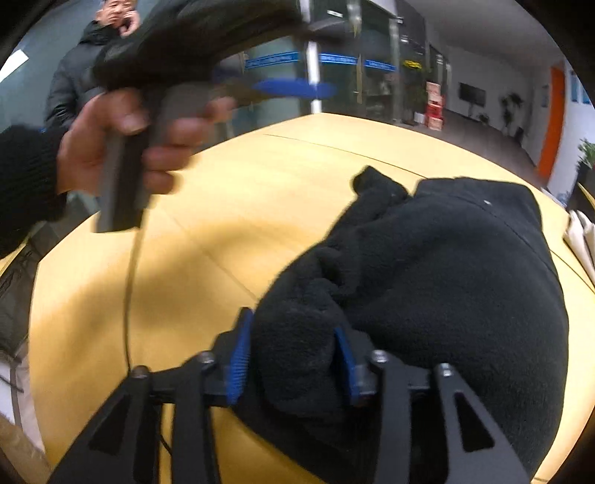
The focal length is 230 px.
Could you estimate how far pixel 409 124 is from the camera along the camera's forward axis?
3074 millimetres

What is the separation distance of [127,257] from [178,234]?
0.091m

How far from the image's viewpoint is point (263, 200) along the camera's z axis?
334 millimetres

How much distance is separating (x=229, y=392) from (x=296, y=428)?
0.212 ft

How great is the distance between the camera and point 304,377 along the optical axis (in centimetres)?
8.7

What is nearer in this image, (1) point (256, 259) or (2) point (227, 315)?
(2) point (227, 315)

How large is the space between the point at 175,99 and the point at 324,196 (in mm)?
252

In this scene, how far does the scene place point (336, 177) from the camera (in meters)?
0.361

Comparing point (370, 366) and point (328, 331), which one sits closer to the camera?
point (370, 366)

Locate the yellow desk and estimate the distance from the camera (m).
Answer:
[208, 238], 0.284 m

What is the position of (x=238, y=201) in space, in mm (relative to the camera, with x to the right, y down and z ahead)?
(-78, -80, 339)

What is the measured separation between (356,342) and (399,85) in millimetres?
4745

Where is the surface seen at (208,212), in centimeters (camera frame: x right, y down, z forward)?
(-12.3, -6.2, 32.8)

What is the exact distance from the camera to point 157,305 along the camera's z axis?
21.5 centimetres

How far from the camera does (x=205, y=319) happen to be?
0.659ft

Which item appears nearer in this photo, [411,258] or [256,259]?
[411,258]

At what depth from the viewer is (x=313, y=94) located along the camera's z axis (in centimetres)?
11.1

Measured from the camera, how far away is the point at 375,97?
9.590 feet
